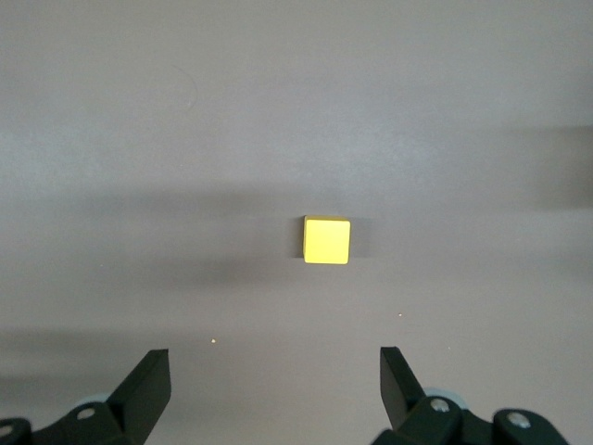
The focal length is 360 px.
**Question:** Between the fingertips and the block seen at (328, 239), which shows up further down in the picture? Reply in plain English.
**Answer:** In the picture, the fingertips appear further down.

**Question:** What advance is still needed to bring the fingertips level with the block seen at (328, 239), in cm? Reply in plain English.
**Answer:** The block seen at (328, 239) lies ahead of the gripper tips, along the gripper axis, by 24.4 centimeters.

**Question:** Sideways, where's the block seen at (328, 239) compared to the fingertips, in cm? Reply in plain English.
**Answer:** With respect to the gripper tips, the lateral displacement of the block seen at (328, 239) is 4.7 centimeters to the right.

